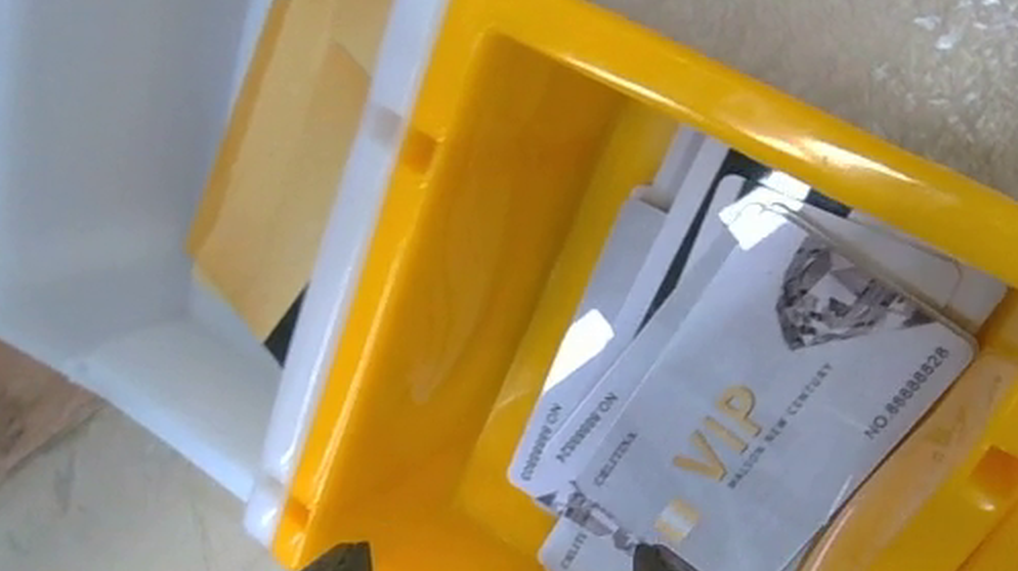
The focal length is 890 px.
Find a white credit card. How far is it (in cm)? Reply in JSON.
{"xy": [803, 365], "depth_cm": 19.5}
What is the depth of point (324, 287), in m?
0.184
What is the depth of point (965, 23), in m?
0.190
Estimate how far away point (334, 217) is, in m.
0.177
